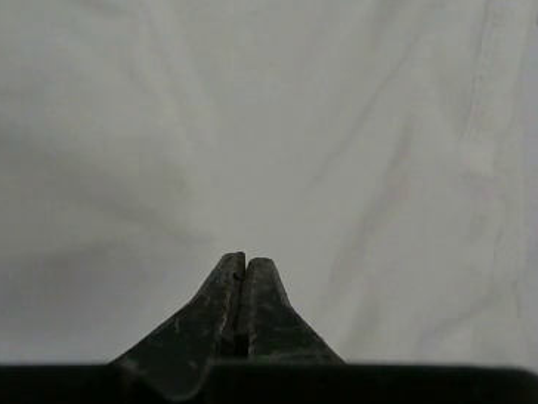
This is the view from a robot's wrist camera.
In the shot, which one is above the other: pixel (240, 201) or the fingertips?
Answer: Pixel (240, 201).
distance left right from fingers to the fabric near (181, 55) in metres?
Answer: Left by 0.026 metres.
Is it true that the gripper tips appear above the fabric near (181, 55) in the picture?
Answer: No.
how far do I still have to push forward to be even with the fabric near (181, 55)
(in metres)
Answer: 0.087 metres.
